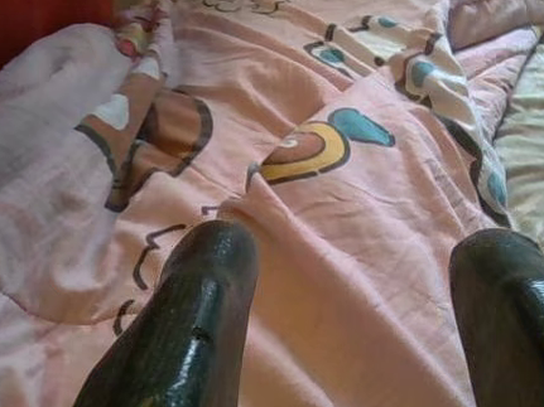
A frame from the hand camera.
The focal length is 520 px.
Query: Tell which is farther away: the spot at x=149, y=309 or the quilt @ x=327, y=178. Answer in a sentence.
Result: Between the spot at x=149, y=309 and the quilt @ x=327, y=178, the object deeper in the scene is the quilt @ x=327, y=178.
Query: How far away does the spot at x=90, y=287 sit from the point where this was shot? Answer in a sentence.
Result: The spot at x=90, y=287 appears at a camera distance of 12.2 inches.
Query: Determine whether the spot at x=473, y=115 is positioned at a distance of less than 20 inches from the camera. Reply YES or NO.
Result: YES
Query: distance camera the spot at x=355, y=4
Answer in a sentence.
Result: The camera sees the spot at x=355, y=4 at a depth of 26.6 inches.
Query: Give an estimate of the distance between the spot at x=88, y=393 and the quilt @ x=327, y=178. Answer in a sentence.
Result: The segment joining the spot at x=88, y=393 and the quilt @ x=327, y=178 has a length of 9.7 inches.
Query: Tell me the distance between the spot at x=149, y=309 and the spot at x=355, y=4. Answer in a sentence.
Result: Measured point to point, the spot at x=149, y=309 and the spot at x=355, y=4 are 26.6 inches apart.
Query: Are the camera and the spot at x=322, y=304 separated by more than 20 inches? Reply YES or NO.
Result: NO
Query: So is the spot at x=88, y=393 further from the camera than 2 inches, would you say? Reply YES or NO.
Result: YES
